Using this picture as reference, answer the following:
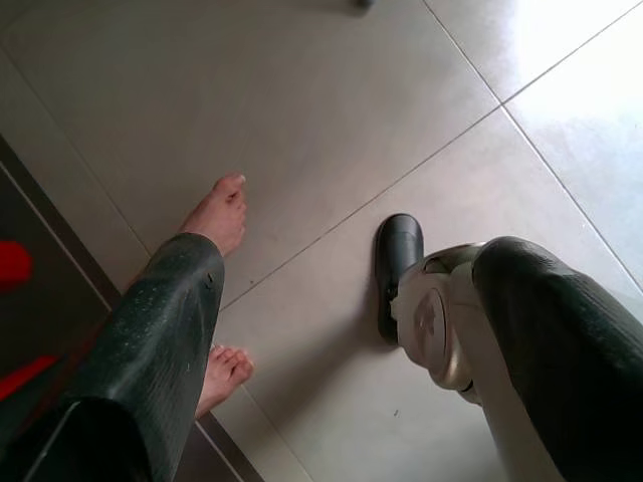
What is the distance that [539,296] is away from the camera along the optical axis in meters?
0.072

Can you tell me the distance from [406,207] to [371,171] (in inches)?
3.13

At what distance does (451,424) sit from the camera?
62.8 cm

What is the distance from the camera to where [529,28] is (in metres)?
0.633

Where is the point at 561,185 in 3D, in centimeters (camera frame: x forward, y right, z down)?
(62.9, 35.9, -8.1)

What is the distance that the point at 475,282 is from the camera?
0.103 m

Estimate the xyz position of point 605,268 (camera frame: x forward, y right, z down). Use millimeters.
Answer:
(623, 423, 47)

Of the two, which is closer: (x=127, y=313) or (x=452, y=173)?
(x=127, y=313)

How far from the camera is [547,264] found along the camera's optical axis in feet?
0.259

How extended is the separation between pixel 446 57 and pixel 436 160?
0.162 metres

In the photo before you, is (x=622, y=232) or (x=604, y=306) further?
(x=622, y=232)

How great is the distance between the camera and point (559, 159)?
62.9 centimetres

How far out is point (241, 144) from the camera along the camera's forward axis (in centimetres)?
66.7

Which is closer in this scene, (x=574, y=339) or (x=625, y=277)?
(x=574, y=339)

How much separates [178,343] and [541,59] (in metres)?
0.728

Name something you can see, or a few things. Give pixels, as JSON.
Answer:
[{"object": "floor", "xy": [301, 111]}]

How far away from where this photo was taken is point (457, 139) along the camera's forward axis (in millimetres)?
639

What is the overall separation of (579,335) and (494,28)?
70.3 cm
